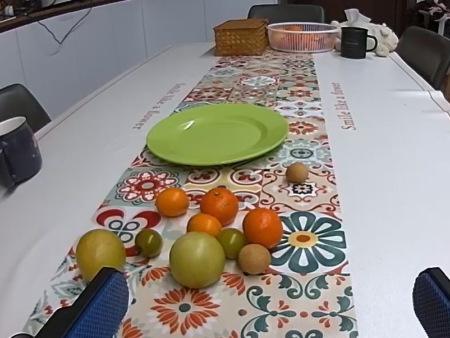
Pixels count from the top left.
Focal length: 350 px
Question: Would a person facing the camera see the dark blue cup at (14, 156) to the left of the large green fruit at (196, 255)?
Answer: no

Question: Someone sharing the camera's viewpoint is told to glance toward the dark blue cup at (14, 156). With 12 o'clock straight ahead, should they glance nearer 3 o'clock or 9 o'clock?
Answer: 9 o'clock

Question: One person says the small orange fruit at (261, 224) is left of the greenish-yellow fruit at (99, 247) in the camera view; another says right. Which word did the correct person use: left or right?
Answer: right

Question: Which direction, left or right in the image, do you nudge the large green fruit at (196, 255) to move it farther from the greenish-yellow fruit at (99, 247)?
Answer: right

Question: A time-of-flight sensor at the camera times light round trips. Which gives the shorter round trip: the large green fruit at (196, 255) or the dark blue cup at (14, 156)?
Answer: the large green fruit

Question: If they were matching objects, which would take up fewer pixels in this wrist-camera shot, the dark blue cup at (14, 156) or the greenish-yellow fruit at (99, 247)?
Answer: the dark blue cup

